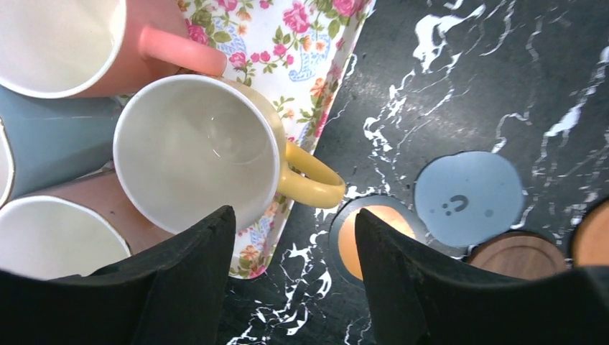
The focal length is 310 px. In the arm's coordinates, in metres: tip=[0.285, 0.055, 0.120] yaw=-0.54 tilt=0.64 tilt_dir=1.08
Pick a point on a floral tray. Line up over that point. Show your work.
Floral tray: pixel (286, 39)
Going straight down, the gripper lands at: (300, 165)
Error right in the image ~ -0.011 m
Error up in the image ~ 0.095 m
Image right, in the arm's axes = (cos(yaw), sin(yaw)) = (cos(-0.54), sin(-0.54)) = (0.858, -0.514)
Image up, in the arm's axes = (-sin(yaw), cos(yaw)) = (0.514, 0.858)
Move = error right * image right + error up * image up = -0.011 * (0.858, -0.514) + 0.095 * (0.514, 0.858) = (0.039, 0.087) m
New position = tip + move = (0.285, 0.055) + (0.039, 0.087) = (0.324, 0.142) m
Distance to move = sqrt(0.039**2 + 0.087**2) = 0.095 m
Already lined up (within 0.02 m)? 0.095 >= 0.02, so no
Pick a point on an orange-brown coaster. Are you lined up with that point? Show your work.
Orange-brown coaster: pixel (518, 255)
Going straight down, the gripper lands at: (300, 165)
Error right in the image ~ 0.185 m
Error up in the image ~ -0.075 m
Image right, in the arm's axes = (cos(yaw), sin(yaw)) = (cos(-0.54), sin(-0.54)) = (0.858, -0.514)
Image up, in the arm's axes = (-sin(yaw), cos(yaw)) = (0.514, 0.858)
Move = error right * image right + error up * image up = 0.185 * (0.858, -0.514) + (-0.075) * (0.514, 0.858) = (0.120, -0.159) m
New position = tip + move = (0.285, 0.055) + (0.120, -0.159) = (0.405, -0.104) m
Distance to move = sqrt(0.120**2 + (-0.159)**2) = 0.199 m
Lined up (within 0.02 m)? 0.199 >= 0.02, so no
